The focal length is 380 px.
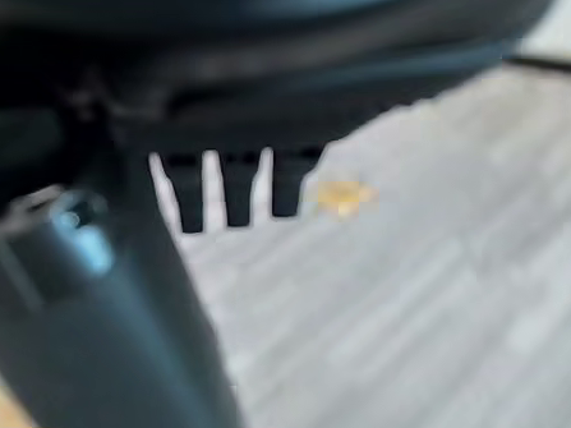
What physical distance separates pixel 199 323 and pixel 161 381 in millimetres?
13

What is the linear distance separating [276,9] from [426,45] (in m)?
0.021

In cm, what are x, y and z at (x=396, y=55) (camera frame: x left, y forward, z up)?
(-1.5, 5.4, 2.1)

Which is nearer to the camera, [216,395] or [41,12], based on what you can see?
[41,12]

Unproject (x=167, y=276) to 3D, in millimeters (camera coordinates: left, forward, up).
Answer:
(21, 67, -11)

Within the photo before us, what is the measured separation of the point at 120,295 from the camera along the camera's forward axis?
57mm

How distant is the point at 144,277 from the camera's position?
61 millimetres

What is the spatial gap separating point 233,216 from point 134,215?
57 millimetres

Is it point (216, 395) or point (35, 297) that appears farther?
point (216, 395)

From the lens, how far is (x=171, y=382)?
6.6 cm

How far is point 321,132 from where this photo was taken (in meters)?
0.064

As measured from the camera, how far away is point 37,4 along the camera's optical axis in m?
0.041

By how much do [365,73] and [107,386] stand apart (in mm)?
62

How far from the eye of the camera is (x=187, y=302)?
0.072 metres

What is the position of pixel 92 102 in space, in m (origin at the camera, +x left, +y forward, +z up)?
(0.028, 0.053, 0.016)

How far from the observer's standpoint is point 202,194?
10.1 cm

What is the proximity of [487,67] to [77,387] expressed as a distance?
78 millimetres

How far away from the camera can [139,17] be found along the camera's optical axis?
0.144 ft

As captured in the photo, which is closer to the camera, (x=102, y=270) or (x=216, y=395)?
(x=102, y=270)

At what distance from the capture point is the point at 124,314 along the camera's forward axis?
5.8 cm

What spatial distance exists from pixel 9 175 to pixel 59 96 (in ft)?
0.049
